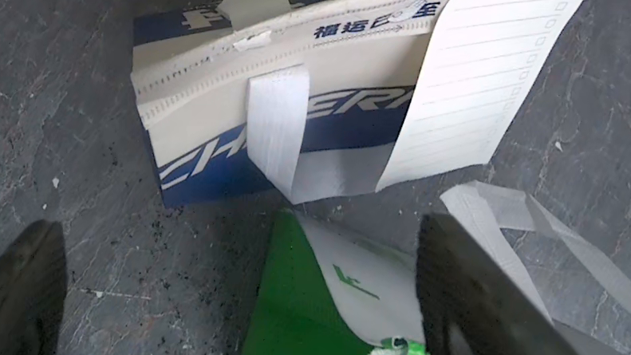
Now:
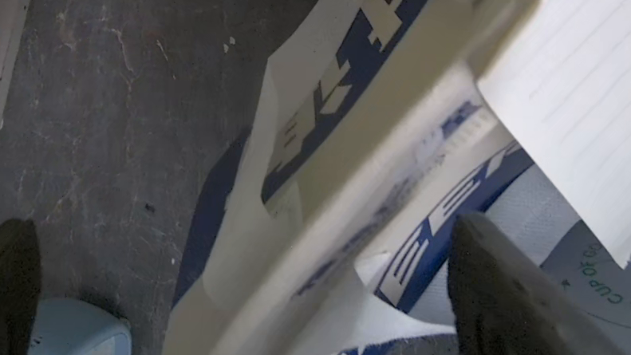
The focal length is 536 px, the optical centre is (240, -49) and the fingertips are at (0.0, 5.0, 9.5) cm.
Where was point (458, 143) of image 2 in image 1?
[411, 26]
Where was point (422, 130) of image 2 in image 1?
out of view
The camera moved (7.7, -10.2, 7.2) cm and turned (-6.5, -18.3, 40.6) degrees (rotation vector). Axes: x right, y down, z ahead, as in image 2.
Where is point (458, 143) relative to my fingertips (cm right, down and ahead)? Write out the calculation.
Same point in image 1: (411, 26)
Lens distortion: small
Without the rotation = (411, 26) rotated by (6.5, 18.3, -40.6) degrees = (602, -241)
Parallax in y = -241 − 143 = -384 px
Pixels from centre = -241 − (-49) = -192 px
Depth = (focal length × move down − pixels from centre × move ahead) / parallax = (536 × (-10.2) − (-192) × 7.2) / (-384) = (-5467.2 − (-1382.4)) / (-384) = -4084.8 / (-384) = 10.6 cm
Right of the camera ≈ 4.4 cm
Down from the camera ≈ 3.6 cm
From the fingertips = (right, down, depth) − fingertips = (4.4, 3.6, 10.6) − (0.0, 5.0, 9.5) = (4.4, -1.4, 1.1) cm
If I closed now, would that point be between the fingertips? no
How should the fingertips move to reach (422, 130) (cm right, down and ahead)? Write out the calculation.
Same point in image 1: out of view, so can't triangulate
Depth by eye ≈ 10.0 cm
Right of the camera ≈ 3.4 cm
Down from the camera ≈ 3.1 cm
From the fingertips = (right, down, depth) − fingertips = (3.4, 3.1, 10.0) − (0.0, 5.0, 9.5) = (3.4, -1.9, 0.5) cm
If I closed now, would that point be between the fingertips? maybe
